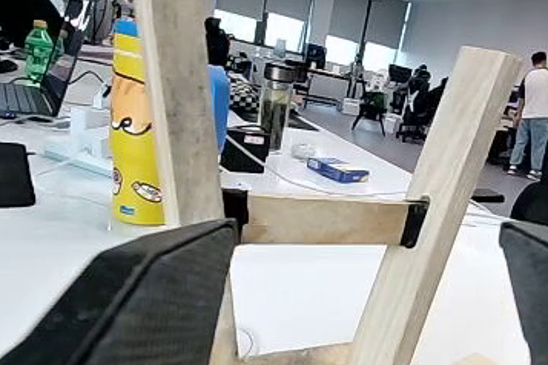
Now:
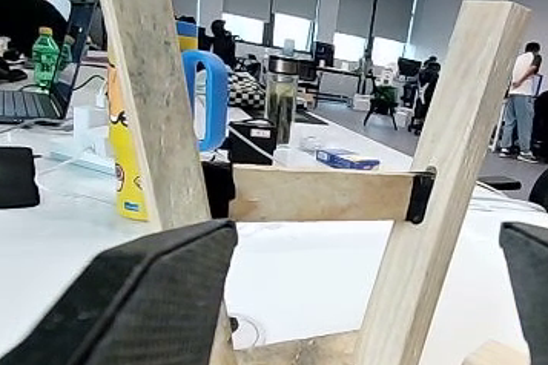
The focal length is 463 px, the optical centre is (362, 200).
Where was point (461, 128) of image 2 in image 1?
[454, 163]
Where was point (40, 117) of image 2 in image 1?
[33, 112]
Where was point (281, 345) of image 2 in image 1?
[276, 355]
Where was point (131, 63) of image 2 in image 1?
[169, 105]
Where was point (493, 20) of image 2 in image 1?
[488, 68]
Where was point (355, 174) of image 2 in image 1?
[356, 201]
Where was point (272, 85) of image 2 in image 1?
[267, 91]
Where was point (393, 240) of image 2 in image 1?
[387, 261]
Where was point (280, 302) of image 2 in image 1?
[272, 311]
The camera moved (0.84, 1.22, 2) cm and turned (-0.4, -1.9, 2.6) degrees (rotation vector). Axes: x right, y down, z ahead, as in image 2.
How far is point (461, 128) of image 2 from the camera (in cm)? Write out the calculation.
Match in image 1: (454, 163)
Lens distortion: small
Without the rotation = (454, 163) rotated by (0.4, 1.9, -2.6) degrees = (468, 155)
Disparity in y = 155 - 128 = 27 px
Pixels from centre = 155 - 200 = -45 px
Depth = (focal length × move down - pixels from centre × move ahead) / disparity = (463 × 1.22 - (-45) × 2) / 27 = (564.86 - (-90)) / 27 = 654.86 / 27 = 24.3 cm
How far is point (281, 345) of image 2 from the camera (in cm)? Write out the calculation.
Match in image 1: (276, 355)
Lens distortion: small
Without the rotation = (276, 355) rotated by (0.4, 1.9, -2.6) degrees = (299, 354)
Disparity in x = 299 - 281 = 18 px
Pixels from centre = 299 - 362 = -63 px
Depth = (focal length × move right - pixels from centre × move ahead) / disparity = (463 × 0.84 - (-63) × 2) / 18 = (388.92 - (-126)) / 18 = 514.92 / 18 = 28.6 cm
